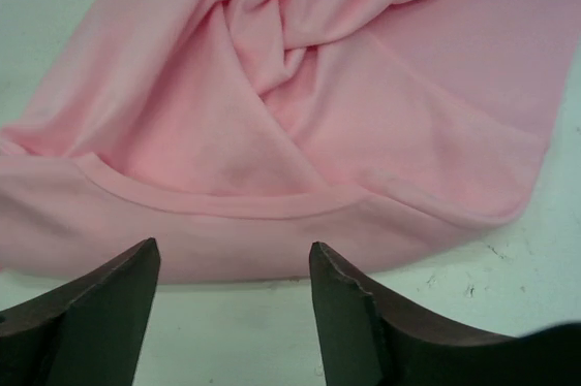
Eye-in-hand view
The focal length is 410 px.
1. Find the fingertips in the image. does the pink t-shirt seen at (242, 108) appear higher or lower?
higher
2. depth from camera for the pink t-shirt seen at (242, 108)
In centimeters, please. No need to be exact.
28 cm
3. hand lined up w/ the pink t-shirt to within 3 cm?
no
